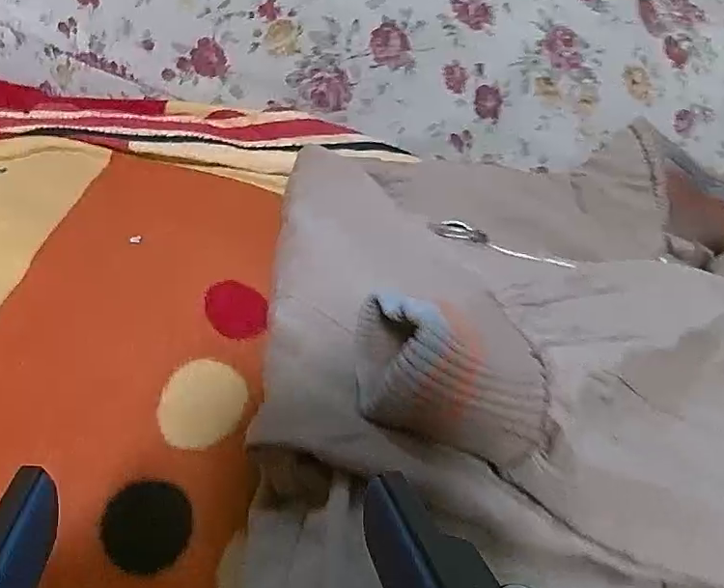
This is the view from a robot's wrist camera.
camera distance difference the spot at (291, 453) vs the spot at (24, 578): 8.5 cm
range to the spot at (497, 143): 35.6 cm
the spot at (351, 455) z distance from camera: 16.3 cm
camera range to the spot at (305, 329): 20.7 cm
the spot at (532, 441) depth: 16.5 cm
point-to-point distance the spot at (291, 453)–the spot at (675, 560): 13.5 cm
